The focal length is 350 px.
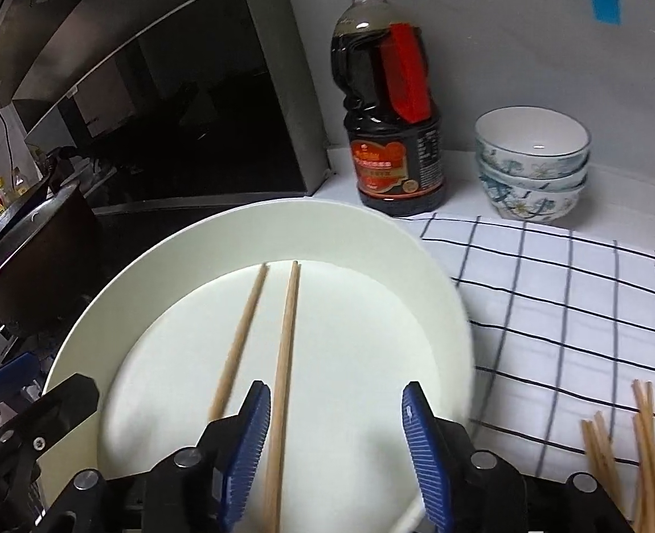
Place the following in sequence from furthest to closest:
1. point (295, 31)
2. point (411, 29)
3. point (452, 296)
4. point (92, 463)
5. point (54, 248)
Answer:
point (295, 31) > point (54, 248) > point (411, 29) > point (92, 463) > point (452, 296)

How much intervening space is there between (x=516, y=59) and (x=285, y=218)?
29.8 centimetres

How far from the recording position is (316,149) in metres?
0.448

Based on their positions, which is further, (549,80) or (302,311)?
(549,80)

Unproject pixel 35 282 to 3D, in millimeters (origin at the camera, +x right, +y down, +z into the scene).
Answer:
(-294, 4, 261)

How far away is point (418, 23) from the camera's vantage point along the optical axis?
0.310 meters

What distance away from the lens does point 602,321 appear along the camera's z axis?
209 mm

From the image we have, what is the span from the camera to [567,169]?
240 millimetres

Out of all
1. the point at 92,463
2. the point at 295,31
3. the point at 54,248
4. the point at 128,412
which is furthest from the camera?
the point at 295,31

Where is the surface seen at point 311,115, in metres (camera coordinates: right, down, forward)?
(-0.021, -0.196, 0.424)

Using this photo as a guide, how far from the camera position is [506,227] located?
0.295 meters

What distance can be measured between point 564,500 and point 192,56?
489 mm

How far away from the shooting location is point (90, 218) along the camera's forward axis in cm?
33.6

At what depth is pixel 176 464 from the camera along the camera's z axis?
0.218ft

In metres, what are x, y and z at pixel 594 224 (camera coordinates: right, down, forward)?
(0.284, -0.055, 0.295)

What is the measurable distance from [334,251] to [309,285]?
0.109 feet

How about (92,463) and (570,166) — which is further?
(570,166)

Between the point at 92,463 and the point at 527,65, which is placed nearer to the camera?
the point at 92,463

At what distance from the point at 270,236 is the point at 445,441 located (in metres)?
0.241

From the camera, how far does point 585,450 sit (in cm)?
14.8

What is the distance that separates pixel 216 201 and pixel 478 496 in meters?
0.524

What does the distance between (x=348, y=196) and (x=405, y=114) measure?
0.142 m

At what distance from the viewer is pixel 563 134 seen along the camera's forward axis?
0.833 ft
